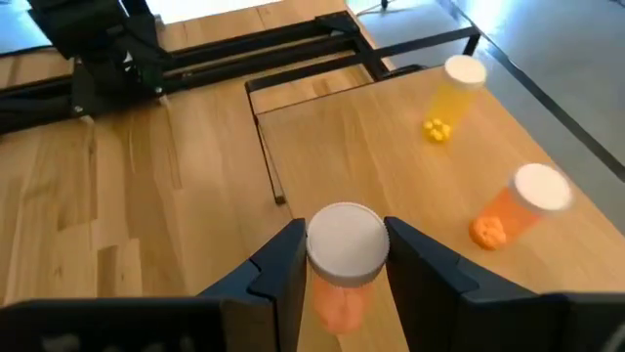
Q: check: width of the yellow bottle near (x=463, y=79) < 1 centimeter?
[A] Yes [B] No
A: [B]
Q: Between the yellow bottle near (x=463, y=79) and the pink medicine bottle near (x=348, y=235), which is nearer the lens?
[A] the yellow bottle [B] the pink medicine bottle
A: [B]
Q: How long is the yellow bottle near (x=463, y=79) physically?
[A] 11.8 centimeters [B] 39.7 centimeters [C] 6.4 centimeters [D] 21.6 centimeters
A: [C]
